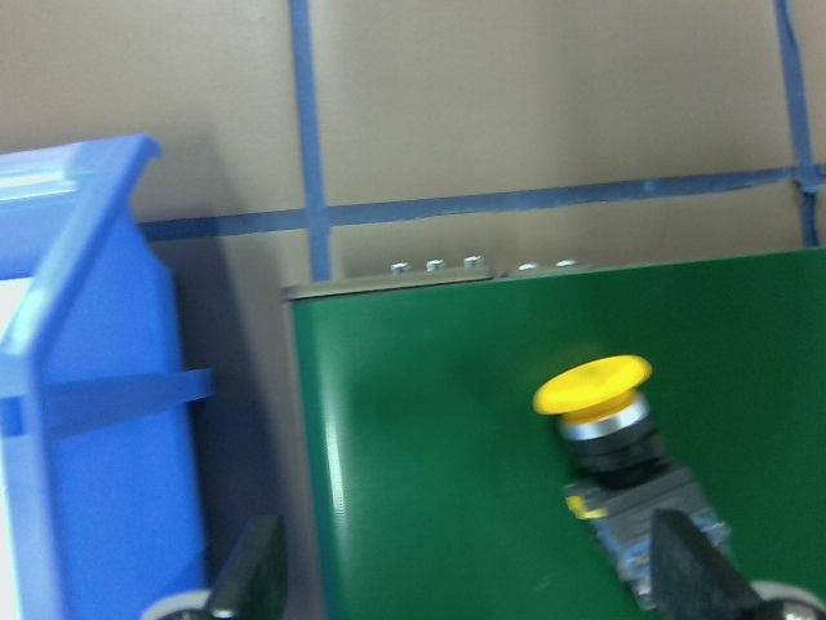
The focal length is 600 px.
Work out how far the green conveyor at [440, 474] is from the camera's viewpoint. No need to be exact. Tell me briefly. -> The depth is 22 centimeters.
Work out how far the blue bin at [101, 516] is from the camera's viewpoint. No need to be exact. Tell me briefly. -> The depth is 18 centimeters.
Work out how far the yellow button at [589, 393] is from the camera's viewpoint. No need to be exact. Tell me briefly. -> The depth is 22 centimeters.
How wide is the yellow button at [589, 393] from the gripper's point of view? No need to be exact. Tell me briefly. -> Maybe 2 centimeters.
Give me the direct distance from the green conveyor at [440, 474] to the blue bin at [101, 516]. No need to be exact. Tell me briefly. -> Close to 11 centimeters.
